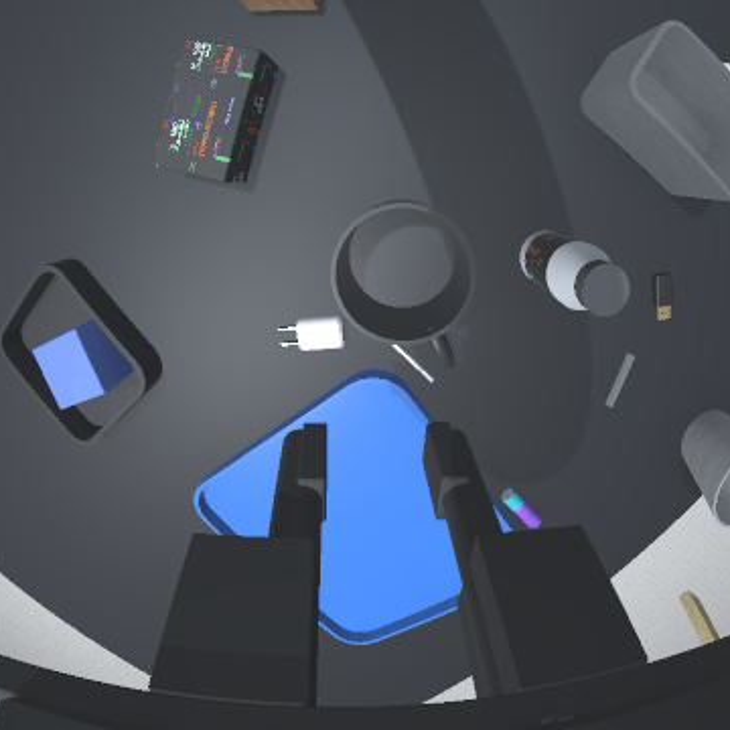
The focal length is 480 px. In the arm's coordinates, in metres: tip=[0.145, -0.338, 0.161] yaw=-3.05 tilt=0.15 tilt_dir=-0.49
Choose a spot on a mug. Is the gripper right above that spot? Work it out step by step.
Mug: pixel (404, 276)
Going straight down, the gripper lands at: (392, 268)
Offset right in the image ≈ 0.009 m
Offset up in the image ≈ -0.007 m
Image right, in the arm's axes = (cos(yaw), sin(yaw)) = (cos(-3.05), sin(-3.05)) = (-0.996, -0.091)
Image up, in the arm's axes = (-sin(yaw), cos(yaw)) = (0.091, -0.996)
Move = offset right × image right + offset up × image up = 0.009 × (-0.996, -0.091) + (-0.007) × (0.091, -0.996) = (-0.010, 0.006) m
Goal = tip + move = (0.145, -0.338) + (-0.010, 0.006) = (0.135, -0.332) m
Distance to move = √((-0.010)² + 0.006²) = 0.012 m
Lined up (within 0.02 m)? 0.012 < 0.02, so yes
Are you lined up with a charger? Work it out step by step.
Charger: pixel (319, 333)
Going straight down, the gripper lands at: (392, 268)
Offset right in the image ≈ -0.054 m
Offset up in the image ≈ -0.050 m
Image right, in the arm's axes = (cos(yaw), sin(yaw)) = (cos(-3.05), sin(-3.05)) = (-0.996, -0.091)
Image up, in the arm's axes = (-sin(yaw), cos(yaw)) = (0.091, -0.996)
Move = offset right × image right + offset up × image up = -0.054 × (-0.996, -0.091) + (-0.050) × (0.091, -0.996) = (0.049, 0.055) m
Goal = tip + move = (0.145, -0.338) + (0.049, 0.055) = (0.194, -0.283) m
Distance to move = √(0.049² + 0.055²) = 0.074 m
Lined up (within 0.02 m)? 0.074 ≥ 0.02, so no
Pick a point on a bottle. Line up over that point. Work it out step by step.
Bottle: pixel (574, 272)
Going straight down, the gripper lands at: (392, 268)
Offset right in the image ≈ 0.106 m
Offset up in the image ≈ 0.020 m
Image right, in the arm's axes = (cos(yaw), sin(yaw)) = (cos(-3.05), sin(-3.05)) = (-0.996, -0.091)
Image up, in the arm's axes = (-sin(yaw), cos(yaw)) = (0.091, -0.996)
Move = offset right × image right + offset up × image up = 0.106 × (-0.996, -0.091) + 0.020 × (0.091, -0.996) = (-0.104, -0.030) m
Goal = tip + move = (0.145, -0.338) + (-0.104, -0.030) = (0.041, -0.368) m
Distance to move = √((-0.104)² + (-0.030)²) = 0.108 m
Lined up before the move (within 0.02 m)? 0.108 ≥ 0.02, so no
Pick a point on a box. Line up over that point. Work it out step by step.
Box: pixel (215, 110)
Going straight down, the gripper lands at: (392, 268)
Offset right in the image ≈ -0.120 m
Offset up in the image ≈ 0.116 m
Image right, in the arm's axes = (cos(yaw), sin(yaw)) = (cos(-3.05), sin(-3.05)) = (-0.996, -0.091)
Image up, in the arm's axes = (-sin(yaw), cos(yaw)) = (0.091, -0.996)
Move = offset right × image right + offset up × image up = -0.120 × (-0.996, -0.091) + 0.116 × (0.091, -0.996) = (0.130, -0.105) m
Goal = tip + move = (0.145, -0.338) + (0.130, -0.105) = (0.275, -0.443) m
Distance to move = √(0.130² + (-0.105)²) = 0.167 m
Lined up before the move (within 0.02 m)? 0.167 ≥ 0.02, so no
